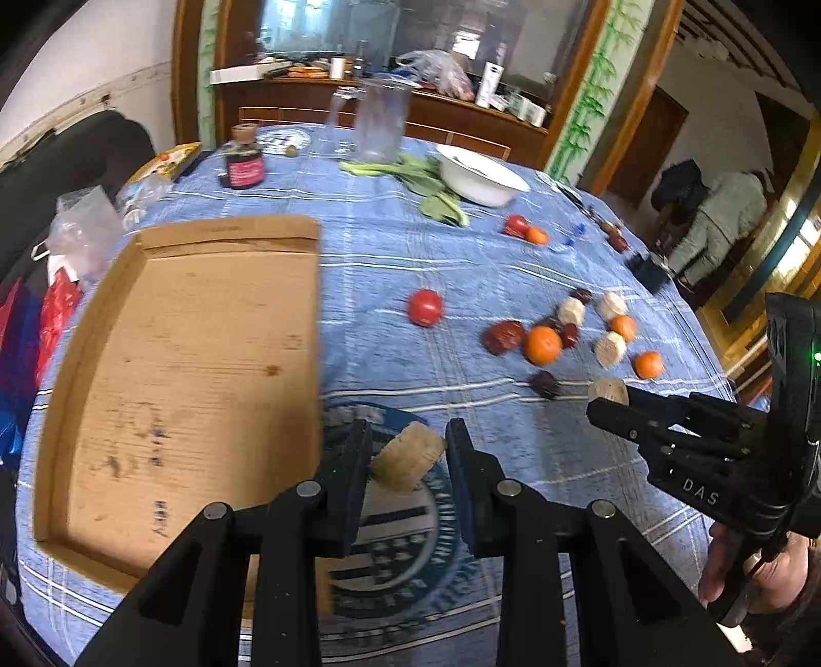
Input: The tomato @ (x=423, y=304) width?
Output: Maybe 2.8 centimeters.
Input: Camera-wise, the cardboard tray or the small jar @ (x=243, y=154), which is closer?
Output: It's the cardboard tray.
